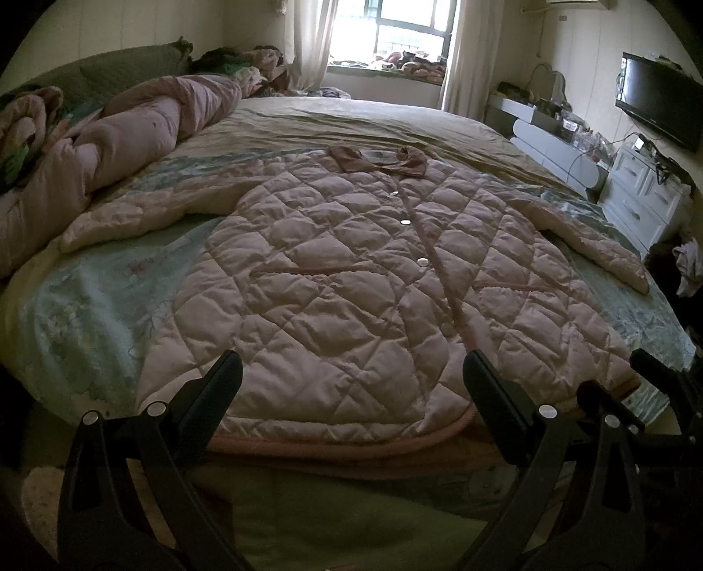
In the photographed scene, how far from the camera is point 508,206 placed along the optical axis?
444 mm

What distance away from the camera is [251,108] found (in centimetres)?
116.3

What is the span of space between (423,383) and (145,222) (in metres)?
0.475

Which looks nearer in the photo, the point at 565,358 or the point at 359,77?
the point at 565,358

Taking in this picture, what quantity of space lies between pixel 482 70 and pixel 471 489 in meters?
3.080

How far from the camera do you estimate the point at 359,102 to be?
1.387m

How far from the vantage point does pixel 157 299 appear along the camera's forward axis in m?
0.260

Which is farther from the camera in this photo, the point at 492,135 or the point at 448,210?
the point at 492,135

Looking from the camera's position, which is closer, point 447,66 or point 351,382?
point 351,382

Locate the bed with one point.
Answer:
[109,308]

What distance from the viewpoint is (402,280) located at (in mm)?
286

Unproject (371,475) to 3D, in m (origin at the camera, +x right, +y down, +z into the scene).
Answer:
(0.014, 0.134, 0.150)

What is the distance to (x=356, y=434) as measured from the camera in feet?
0.519

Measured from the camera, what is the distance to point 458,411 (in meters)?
0.178

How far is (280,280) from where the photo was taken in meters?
0.259

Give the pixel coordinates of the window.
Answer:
(409,27)

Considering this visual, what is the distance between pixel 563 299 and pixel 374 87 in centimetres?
278.3

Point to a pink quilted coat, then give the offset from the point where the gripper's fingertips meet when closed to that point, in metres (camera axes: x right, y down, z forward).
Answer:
(351, 285), offset (0.001, -0.030, 0.133)

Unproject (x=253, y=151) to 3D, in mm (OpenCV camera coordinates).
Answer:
(-265, -349, 639)

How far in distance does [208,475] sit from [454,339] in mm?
231
